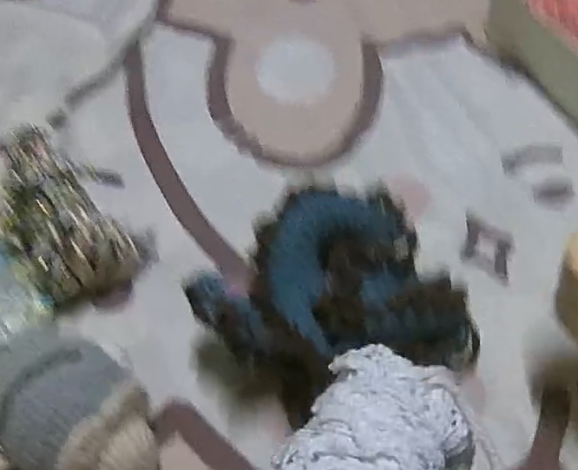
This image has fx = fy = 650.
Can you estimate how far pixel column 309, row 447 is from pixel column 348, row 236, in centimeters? 8.7 cm
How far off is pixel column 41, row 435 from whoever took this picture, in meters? 0.176 m
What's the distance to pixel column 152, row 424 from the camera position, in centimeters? 21.7 cm
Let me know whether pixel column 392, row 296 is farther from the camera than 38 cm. nope
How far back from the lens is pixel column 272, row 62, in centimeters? 36.5 cm
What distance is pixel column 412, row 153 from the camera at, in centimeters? 30.9 cm
